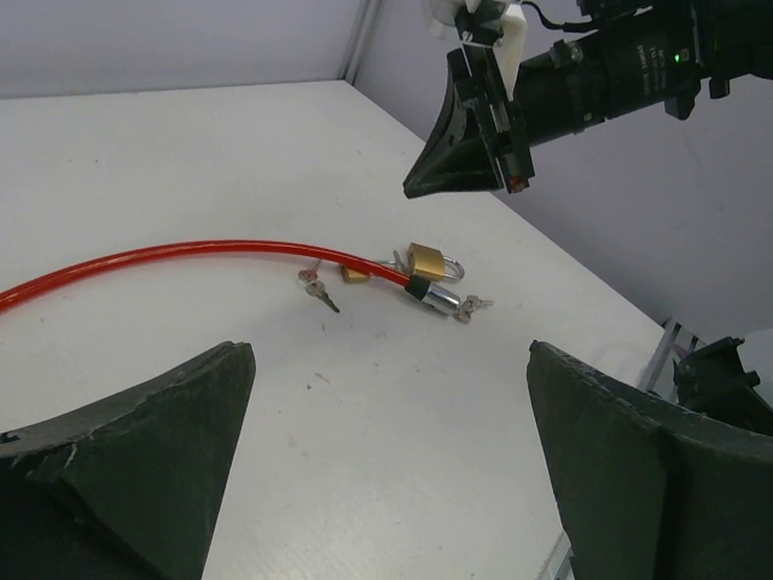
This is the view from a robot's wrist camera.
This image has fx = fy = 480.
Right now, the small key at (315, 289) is 34 centimetres from the gripper tips.
